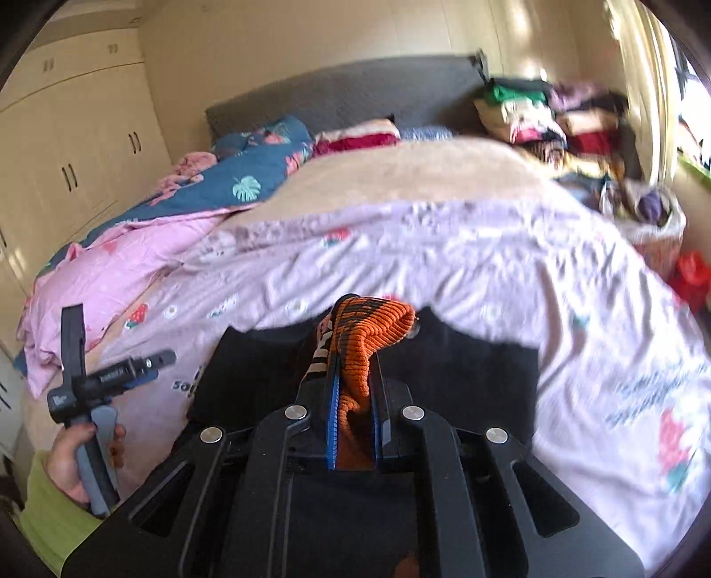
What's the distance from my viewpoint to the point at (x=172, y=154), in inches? Close to 80.0 in.
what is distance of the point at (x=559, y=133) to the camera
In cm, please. Its depth is about 94.2 cm.
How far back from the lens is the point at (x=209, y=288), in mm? The point at (x=209, y=288) sits about 508 mm away.
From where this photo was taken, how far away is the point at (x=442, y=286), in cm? It's roughly 39.4 cm from the lens.
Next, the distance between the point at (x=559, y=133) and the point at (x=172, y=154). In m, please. It comes to 3.157 m.
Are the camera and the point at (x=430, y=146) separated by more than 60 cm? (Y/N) Y
